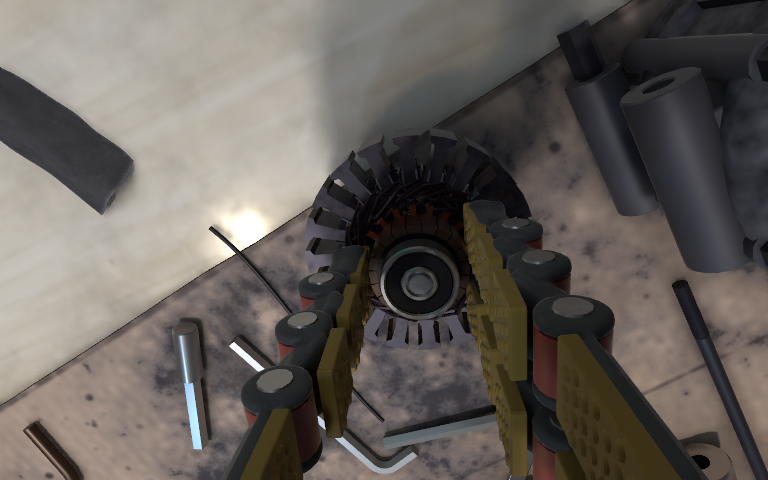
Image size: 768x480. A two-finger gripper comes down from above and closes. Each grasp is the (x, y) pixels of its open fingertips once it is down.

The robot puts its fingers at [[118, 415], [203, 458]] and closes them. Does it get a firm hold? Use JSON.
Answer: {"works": false, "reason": "misses"}

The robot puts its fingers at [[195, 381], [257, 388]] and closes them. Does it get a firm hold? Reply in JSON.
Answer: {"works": false, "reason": "finger_hits_object"}

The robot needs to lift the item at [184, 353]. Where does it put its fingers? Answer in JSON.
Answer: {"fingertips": [[167, 384], [228, 385]]}

